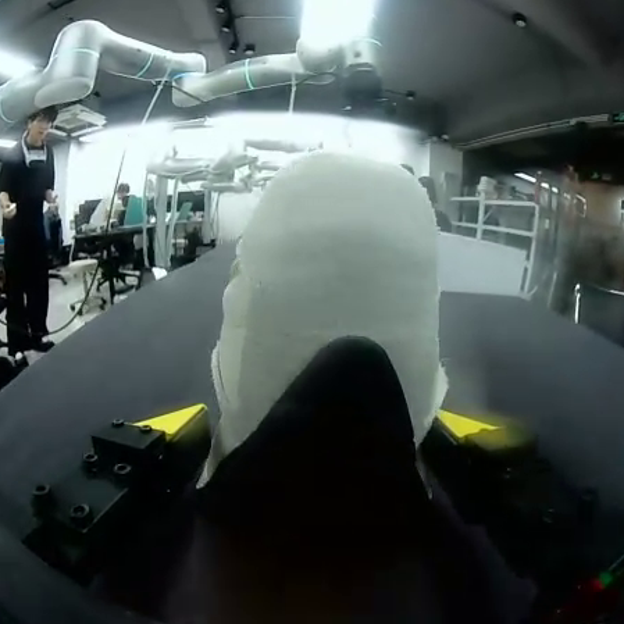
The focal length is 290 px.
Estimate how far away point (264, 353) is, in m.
0.076
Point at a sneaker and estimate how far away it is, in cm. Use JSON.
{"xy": [330, 332], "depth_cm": 7.3}
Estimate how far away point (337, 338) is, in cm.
7.3
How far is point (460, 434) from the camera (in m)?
0.079
